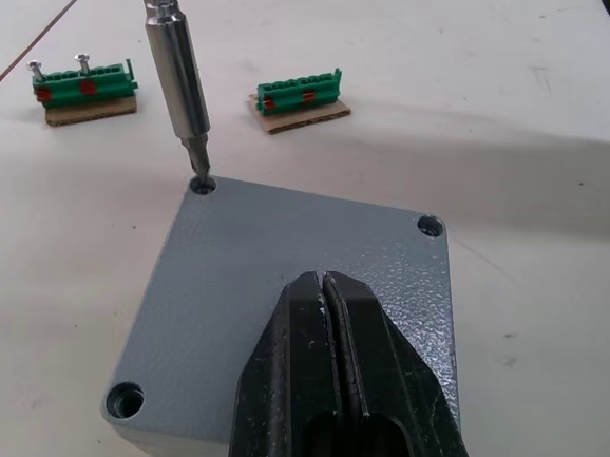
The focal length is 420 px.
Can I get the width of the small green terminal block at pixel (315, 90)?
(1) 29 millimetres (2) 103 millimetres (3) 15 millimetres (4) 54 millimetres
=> (3) 15 millimetres
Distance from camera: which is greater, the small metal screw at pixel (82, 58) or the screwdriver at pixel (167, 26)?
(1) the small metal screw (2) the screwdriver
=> (1) the small metal screw
